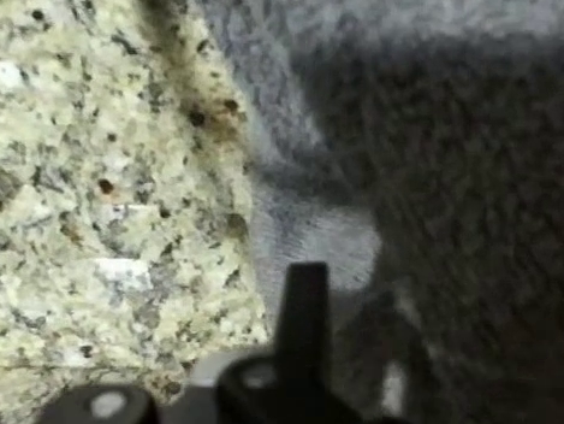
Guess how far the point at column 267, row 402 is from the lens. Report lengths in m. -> The z-distance from the camera to the point at column 267, row 402 is 0.112 m.
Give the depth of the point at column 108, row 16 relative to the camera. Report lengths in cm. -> From the viewpoint of this photo, the point at column 108, row 16 is 27.6 cm away.
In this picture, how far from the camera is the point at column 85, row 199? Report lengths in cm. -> The distance between the lens and the point at column 85, row 199 is 31.2 cm.
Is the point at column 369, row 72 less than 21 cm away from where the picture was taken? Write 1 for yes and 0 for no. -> 1
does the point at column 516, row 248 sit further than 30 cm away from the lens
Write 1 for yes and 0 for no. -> 0
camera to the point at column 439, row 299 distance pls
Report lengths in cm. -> In camera coordinates, the point at column 439, row 299 has a depth of 13.9 cm.
